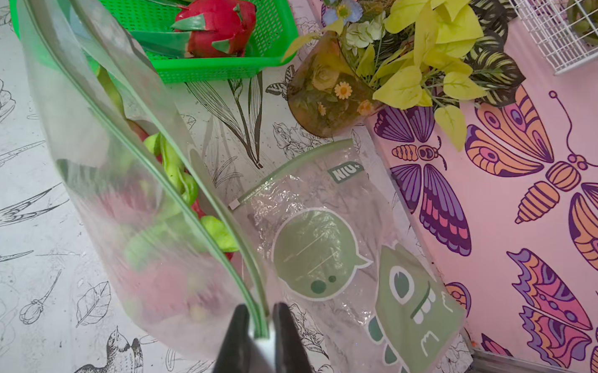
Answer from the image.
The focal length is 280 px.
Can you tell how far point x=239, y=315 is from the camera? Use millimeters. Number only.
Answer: 88
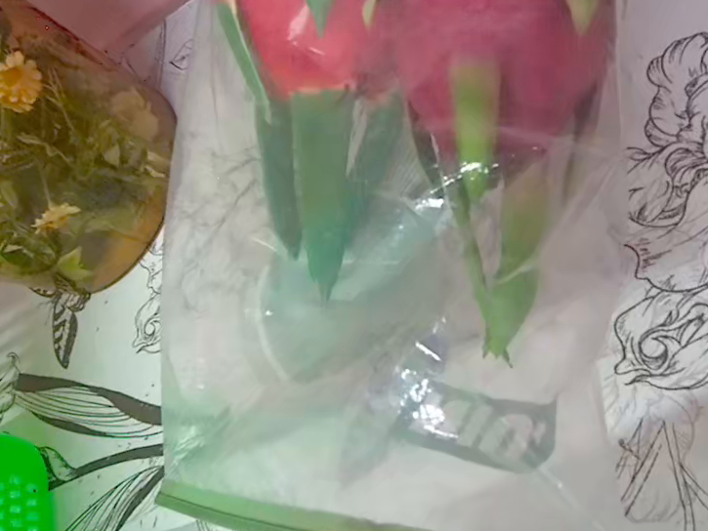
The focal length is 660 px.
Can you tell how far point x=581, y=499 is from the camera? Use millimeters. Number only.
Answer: 263
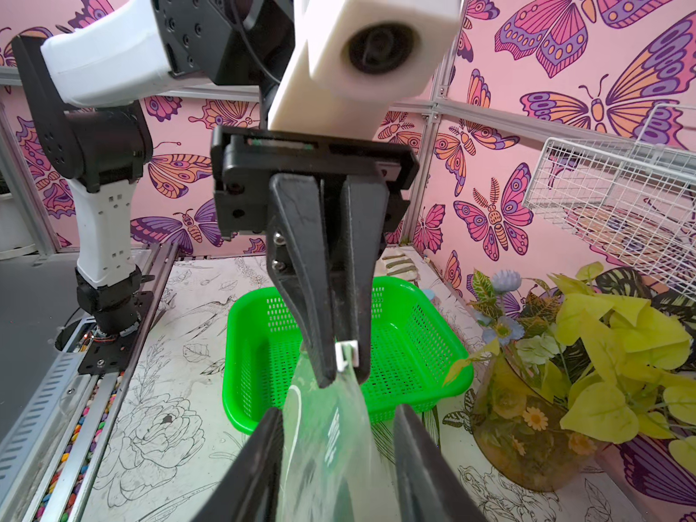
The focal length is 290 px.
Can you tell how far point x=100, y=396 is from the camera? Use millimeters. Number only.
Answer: 463
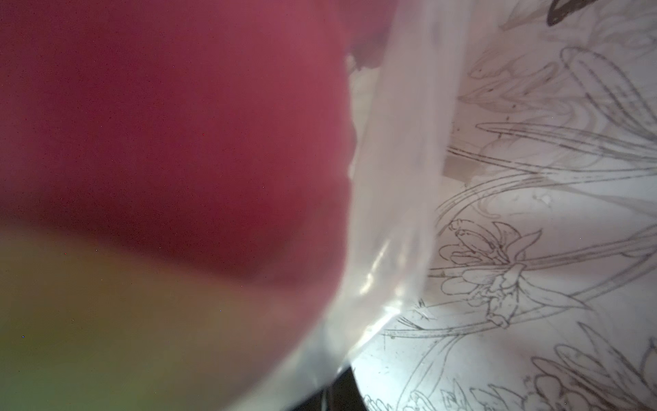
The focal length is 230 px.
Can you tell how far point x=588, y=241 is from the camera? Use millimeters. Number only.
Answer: 88
